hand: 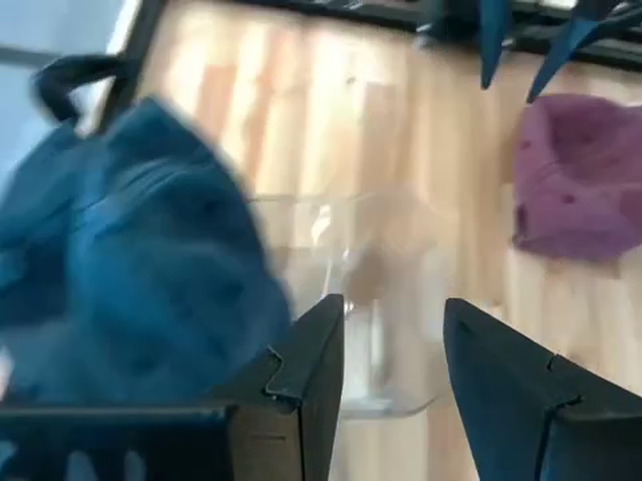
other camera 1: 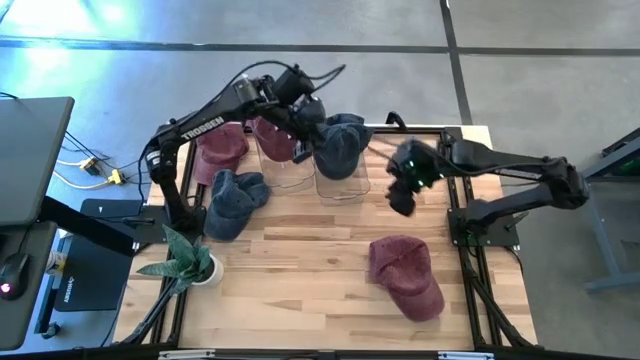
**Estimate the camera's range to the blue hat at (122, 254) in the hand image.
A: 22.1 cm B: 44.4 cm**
A

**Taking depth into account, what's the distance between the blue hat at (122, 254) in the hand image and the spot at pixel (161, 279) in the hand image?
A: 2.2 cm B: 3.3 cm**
A

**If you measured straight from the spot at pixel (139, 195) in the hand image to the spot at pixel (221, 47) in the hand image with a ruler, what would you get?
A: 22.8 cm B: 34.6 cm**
B

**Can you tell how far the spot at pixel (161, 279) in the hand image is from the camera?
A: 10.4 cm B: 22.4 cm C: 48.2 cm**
B

